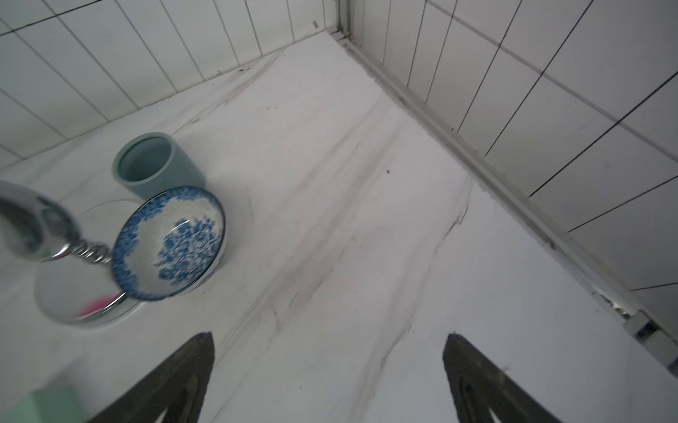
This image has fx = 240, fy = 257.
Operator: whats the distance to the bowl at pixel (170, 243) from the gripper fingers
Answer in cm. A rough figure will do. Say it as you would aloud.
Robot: Twenty-nine centimetres
